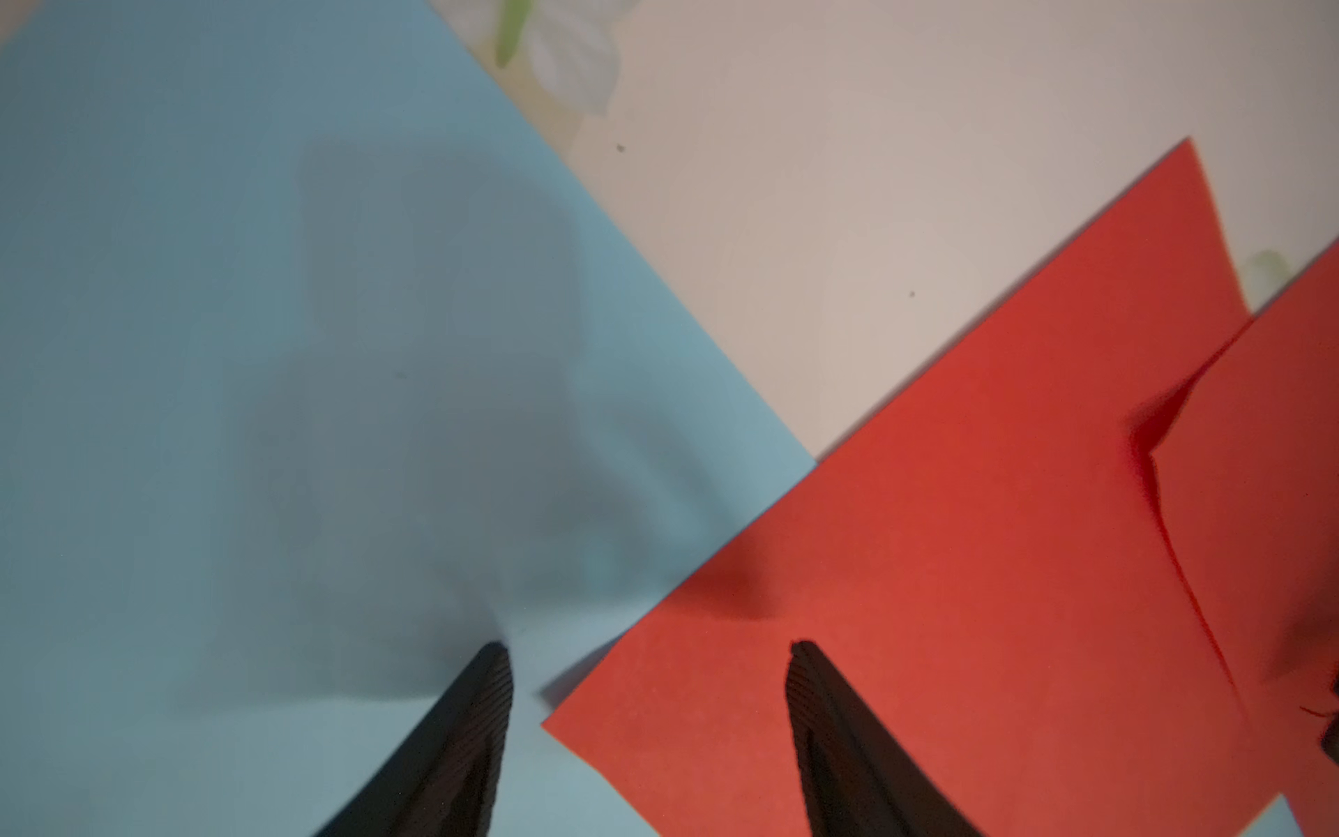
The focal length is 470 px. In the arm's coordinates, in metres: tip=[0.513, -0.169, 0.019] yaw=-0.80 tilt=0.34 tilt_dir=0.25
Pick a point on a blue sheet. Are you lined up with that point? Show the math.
Blue sheet: pixel (379, 428)
Where the gripper would land: (649, 643)
Offset right in the image: about -0.050 m
Offset up in the image: about 0.047 m
Image right, in the arm's axes = (cos(yaw), sin(yaw)) = (cos(-0.80), sin(-0.80)) = (0.697, -0.717)
Image up, in the arm's axes = (-sin(yaw), cos(yaw)) = (0.717, 0.697)
Move = offset right * image right + offset up * image up = -0.050 * (0.697, -0.717) + 0.047 * (0.717, 0.697) = (-0.001, 0.069) m
Goal = tip + move = (0.513, -0.169) + (-0.001, 0.069) = (0.512, -0.100) m
Distance to move = sqrt((-0.001)^2 + 0.069^2) = 0.069 m
Lined up (within 0.02 m)? 0.069 >= 0.02, so no
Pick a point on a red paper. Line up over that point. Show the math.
Red paper: pixel (964, 556)
Where the gripper would land: (649, 643)
Offset right in the image: about 0.078 m
Offset up in the image: about 0.012 m
Image right, in the arm's axes = (cos(yaw), sin(yaw)) = (cos(-0.80), sin(-0.80)) = (0.697, -0.717)
Image up, in the arm's axes = (-sin(yaw), cos(yaw)) = (0.717, 0.697)
Move = offset right * image right + offset up * image up = 0.078 * (0.697, -0.717) + 0.012 * (0.717, 0.697) = (0.063, -0.048) m
Goal = tip + move = (0.513, -0.169) + (0.063, -0.048) = (0.576, -0.217) m
Distance to move = sqrt(0.063^2 + (-0.048)^2) = 0.079 m
Lined up before moving (within 0.02 m)? 0.079 >= 0.02, so no
